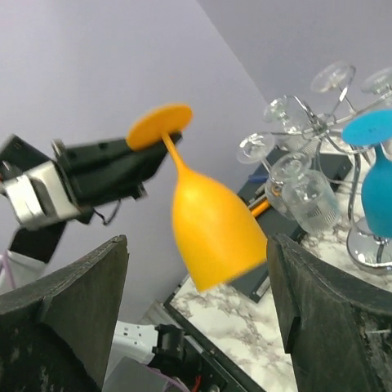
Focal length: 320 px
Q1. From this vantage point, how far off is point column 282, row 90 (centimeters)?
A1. The depth is 101.3cm.

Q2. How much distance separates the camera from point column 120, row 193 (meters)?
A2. Point column 120, row 193 sits about 0.372m away.

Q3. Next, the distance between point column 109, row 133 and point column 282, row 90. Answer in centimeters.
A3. Straight line: 55.5cm.

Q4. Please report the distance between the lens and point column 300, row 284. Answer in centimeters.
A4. About 9.7cm from the camera.

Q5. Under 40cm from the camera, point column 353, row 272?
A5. no

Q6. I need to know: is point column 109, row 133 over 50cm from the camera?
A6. yes

